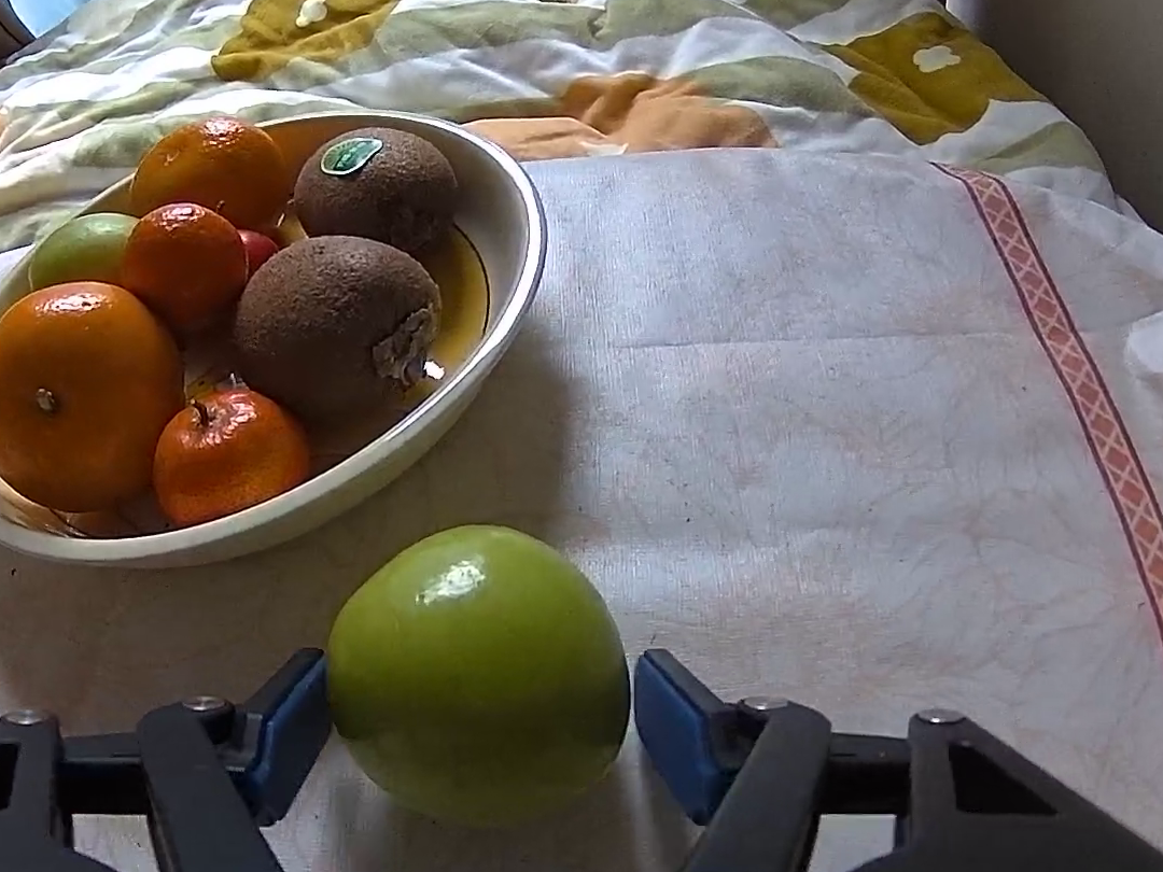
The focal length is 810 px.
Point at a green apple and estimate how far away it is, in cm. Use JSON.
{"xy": [475, 661], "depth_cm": 11.4}
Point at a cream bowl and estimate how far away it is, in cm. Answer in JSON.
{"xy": [499, 214], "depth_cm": 23.6}
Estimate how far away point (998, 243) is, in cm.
22.8
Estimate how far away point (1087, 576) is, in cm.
15.9
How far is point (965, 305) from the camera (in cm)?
22.0
